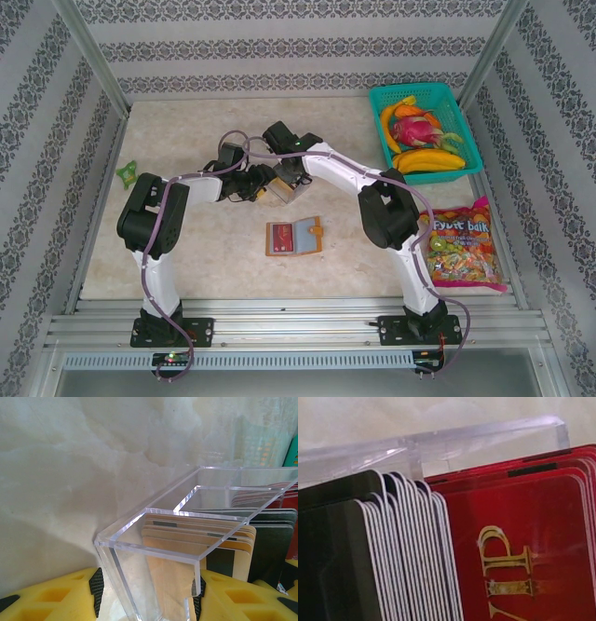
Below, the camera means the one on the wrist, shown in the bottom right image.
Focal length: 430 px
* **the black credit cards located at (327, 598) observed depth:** 0.09 metres
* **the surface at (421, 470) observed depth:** 0.15 metres
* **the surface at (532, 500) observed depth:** 0.09 metres
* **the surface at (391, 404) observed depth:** 0.15 metres
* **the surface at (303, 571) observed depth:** 0.09 metres
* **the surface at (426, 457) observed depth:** 0.15 metres
